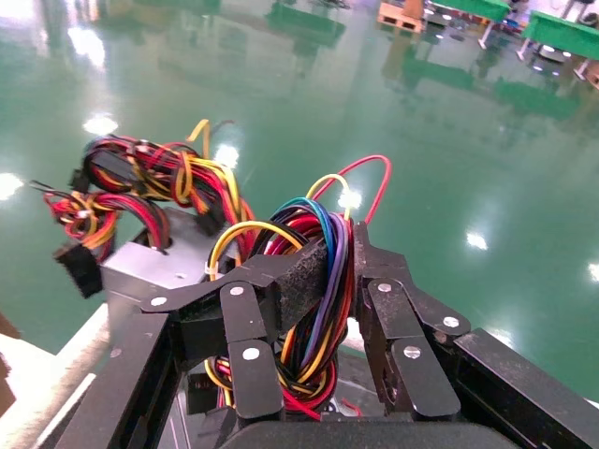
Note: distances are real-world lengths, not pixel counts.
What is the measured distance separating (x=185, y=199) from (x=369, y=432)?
27.2cm

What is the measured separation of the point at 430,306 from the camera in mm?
107

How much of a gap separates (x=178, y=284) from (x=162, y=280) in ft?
0.036

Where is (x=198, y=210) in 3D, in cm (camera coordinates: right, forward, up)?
(-7.6, 31.4, 1.1)

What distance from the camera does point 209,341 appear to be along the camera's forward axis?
0.378ft

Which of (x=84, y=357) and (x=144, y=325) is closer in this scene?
(x=144, y=325)

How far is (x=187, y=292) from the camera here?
0.116 meters

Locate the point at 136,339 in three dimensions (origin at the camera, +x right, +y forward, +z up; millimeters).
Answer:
(-38, 96, -27)

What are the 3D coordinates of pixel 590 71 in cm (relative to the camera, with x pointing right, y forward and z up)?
(276.5, 375.3, 145.6)

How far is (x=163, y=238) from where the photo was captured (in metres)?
0.301

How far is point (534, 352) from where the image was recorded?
1361 mm

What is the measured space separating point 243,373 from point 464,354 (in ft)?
0.162

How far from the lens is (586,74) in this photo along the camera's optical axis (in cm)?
375.4

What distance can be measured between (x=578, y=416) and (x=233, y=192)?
0.252 metres

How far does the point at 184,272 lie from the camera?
0.287 metres

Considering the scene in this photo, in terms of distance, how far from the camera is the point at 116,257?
281mm

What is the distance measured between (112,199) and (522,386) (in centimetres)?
30.4

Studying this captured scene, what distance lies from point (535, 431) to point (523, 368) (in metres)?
0.012

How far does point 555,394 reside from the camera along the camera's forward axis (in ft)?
0.251
